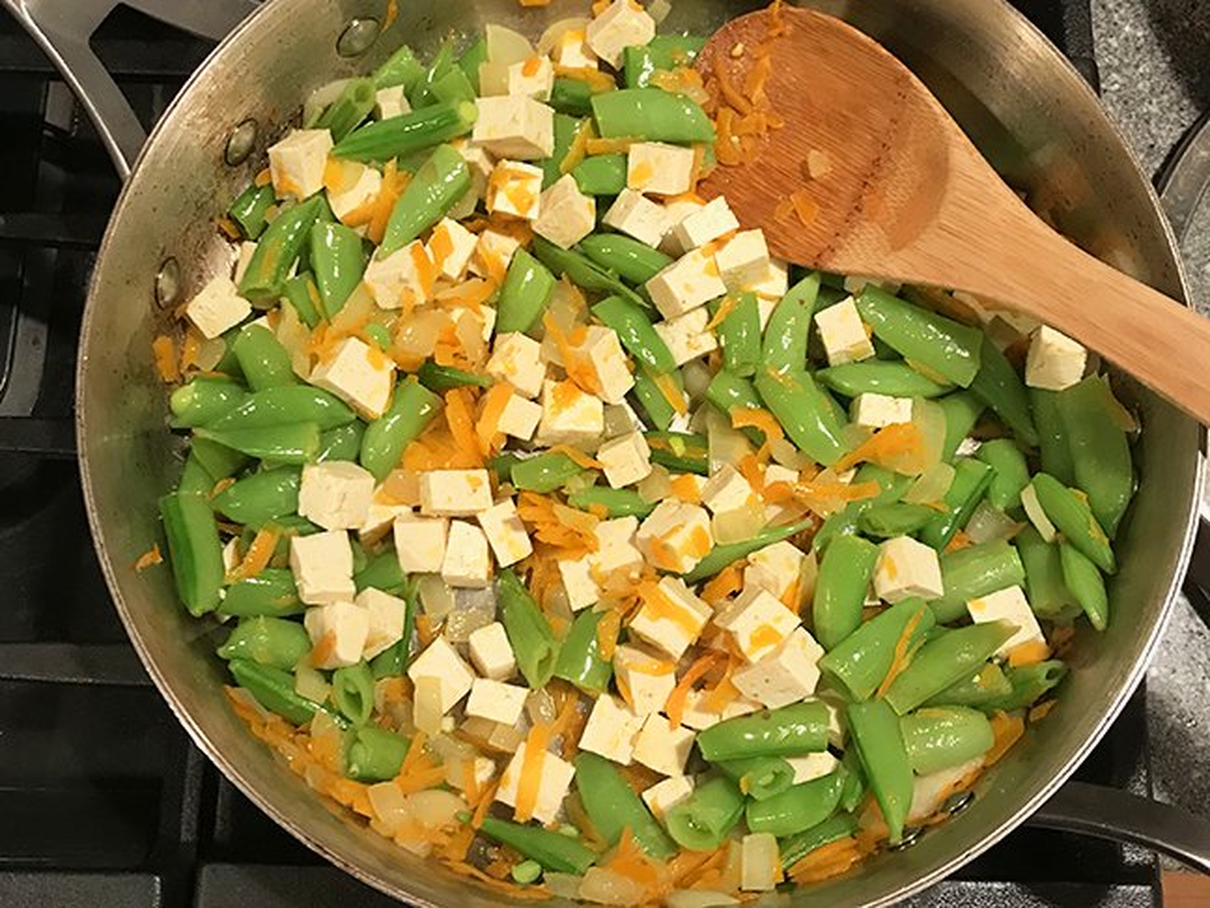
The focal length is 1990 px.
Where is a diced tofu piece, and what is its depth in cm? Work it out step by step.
Position in the image: (783, 673)
Opposite edges: (745, 695), (822, 647)
Size in pixels = sqrt((822 - 745)^2 + (695 - 647)^2) = 91 px
Actual size: about 2.4 cm
Distance from the camera = focal length * actual size / size in pixels = 1990 * 2.4 / 91 = 52.5 cm
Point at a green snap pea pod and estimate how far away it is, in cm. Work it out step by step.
Position in the image: (1098, 449)
Opposite edges: (1082, 382), (1115, 531)
Size in pixels = sqrt((1115 - 1082)^2 + (531 - 382)^2) = 153 px
Actual size: about 4.3 cm
Distance from the camera = focal length * actual size / size in pixels = 1990 * 4.3 / 153 = 55.9 cm
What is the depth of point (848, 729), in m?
0.54
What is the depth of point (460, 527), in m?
0.55
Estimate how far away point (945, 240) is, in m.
0.55
